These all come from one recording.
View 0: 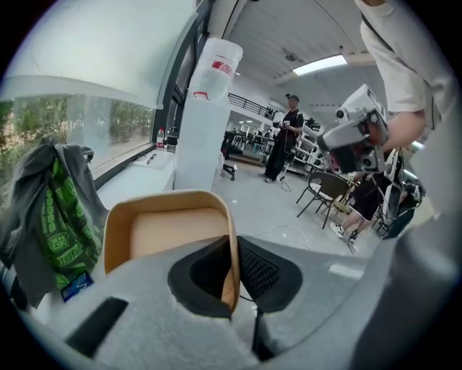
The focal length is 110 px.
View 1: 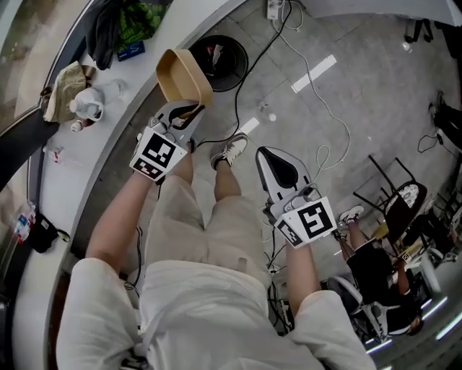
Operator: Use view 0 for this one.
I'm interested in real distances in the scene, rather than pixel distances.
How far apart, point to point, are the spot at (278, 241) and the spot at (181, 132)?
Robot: roughly 114.4 cm
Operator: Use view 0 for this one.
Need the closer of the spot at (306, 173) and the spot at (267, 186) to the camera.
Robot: the spot at (267, 186)
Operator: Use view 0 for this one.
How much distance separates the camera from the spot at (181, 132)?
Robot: roughly 61.0 cm
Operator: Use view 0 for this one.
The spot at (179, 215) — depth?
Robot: roughly 13.8 cm
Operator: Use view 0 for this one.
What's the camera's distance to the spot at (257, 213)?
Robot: roughly 118.6 cm
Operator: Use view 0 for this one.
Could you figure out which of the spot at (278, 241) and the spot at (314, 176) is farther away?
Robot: the spot at (314, 176)
